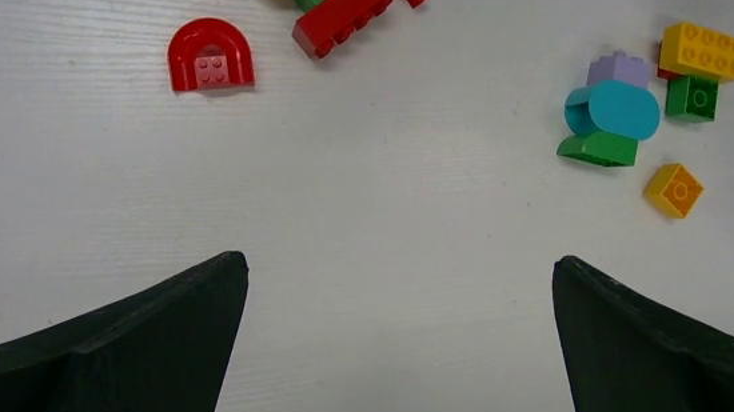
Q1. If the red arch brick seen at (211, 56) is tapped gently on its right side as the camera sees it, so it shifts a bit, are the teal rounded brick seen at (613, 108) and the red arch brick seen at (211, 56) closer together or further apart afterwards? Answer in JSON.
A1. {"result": "further apart"}

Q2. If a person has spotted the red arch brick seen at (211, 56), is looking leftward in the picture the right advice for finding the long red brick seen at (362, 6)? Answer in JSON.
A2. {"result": "no"}

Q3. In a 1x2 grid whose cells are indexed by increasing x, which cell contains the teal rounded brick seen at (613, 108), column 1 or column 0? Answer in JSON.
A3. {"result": "column 1"}

